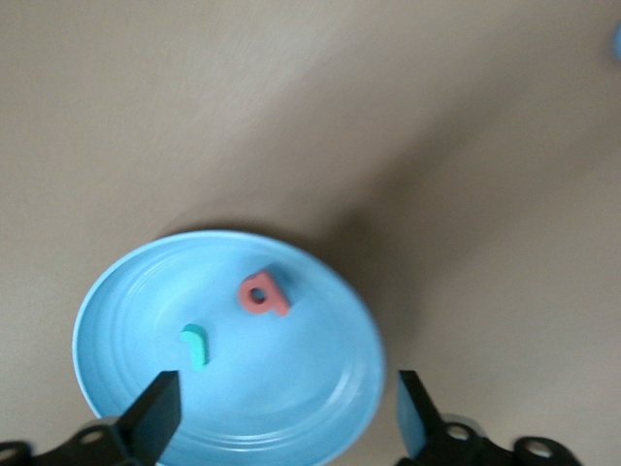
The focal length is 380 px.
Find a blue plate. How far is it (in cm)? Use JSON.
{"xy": [285, 392], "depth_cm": 25.8}
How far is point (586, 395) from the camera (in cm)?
27.0
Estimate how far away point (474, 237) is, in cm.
23.0
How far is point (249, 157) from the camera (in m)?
0.21
